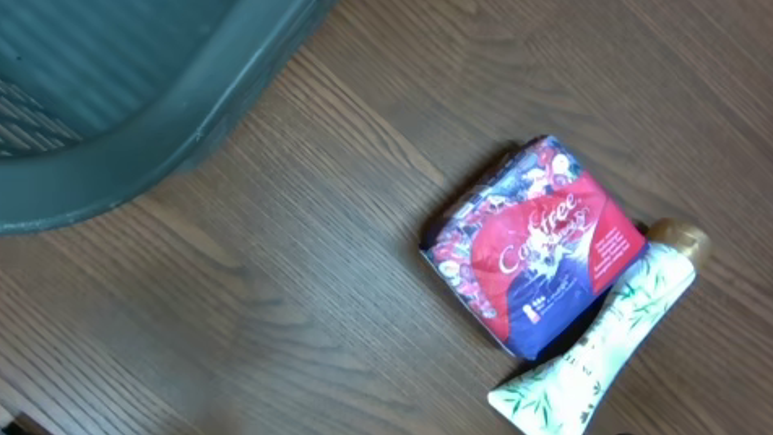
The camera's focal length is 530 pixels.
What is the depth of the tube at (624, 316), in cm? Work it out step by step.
True span ≈ 21.9 cm
Edges: (525, 432), (699, 229)
Span in pixels = √((699 - 525)² + (432 - 229)²) = 267 px
Distance = focal length × true span / span in pixels = 530 × 21.9 / 267 = 43.5 cm
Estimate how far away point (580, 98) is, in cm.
43.9
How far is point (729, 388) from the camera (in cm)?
46.9
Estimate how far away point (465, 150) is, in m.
0.43
